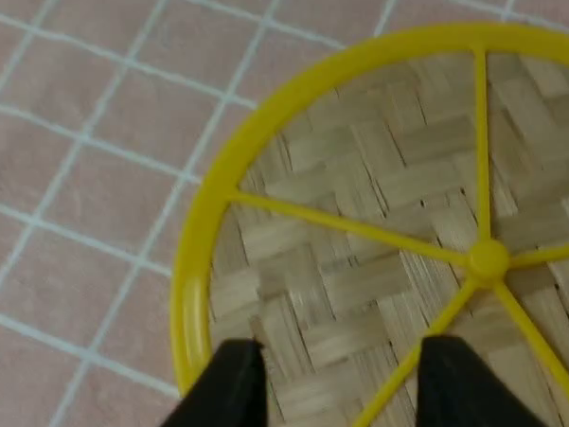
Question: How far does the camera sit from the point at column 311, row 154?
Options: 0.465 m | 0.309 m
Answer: 0.309 m

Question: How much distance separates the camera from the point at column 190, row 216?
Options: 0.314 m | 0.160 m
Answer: 0.314 m

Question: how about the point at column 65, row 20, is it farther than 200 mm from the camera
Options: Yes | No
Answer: Yes

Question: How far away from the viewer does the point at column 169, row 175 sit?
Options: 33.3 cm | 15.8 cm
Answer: 33.3 cm

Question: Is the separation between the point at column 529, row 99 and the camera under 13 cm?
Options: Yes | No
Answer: No

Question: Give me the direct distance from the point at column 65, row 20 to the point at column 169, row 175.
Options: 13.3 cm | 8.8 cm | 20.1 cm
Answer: 8.8 cm

